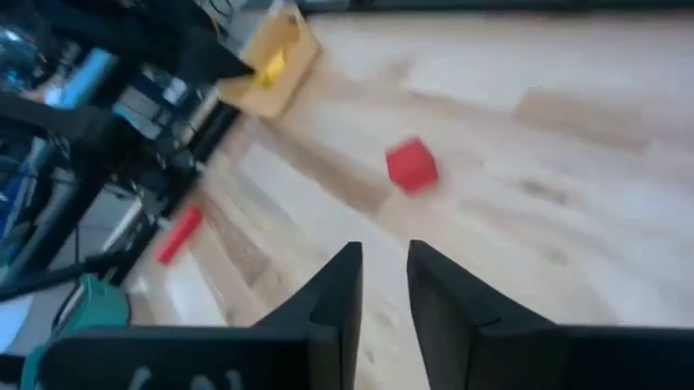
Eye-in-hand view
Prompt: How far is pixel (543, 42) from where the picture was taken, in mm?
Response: approximately 280 mm

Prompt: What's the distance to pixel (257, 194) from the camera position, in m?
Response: approximately 0.441 m

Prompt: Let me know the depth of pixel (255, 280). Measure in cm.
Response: approximately 36.9 cm

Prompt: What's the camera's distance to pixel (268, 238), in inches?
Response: approximately 15.2 in

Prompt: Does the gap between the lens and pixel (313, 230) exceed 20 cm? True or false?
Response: true

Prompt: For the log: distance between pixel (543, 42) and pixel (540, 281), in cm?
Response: approximately 19.4 cm

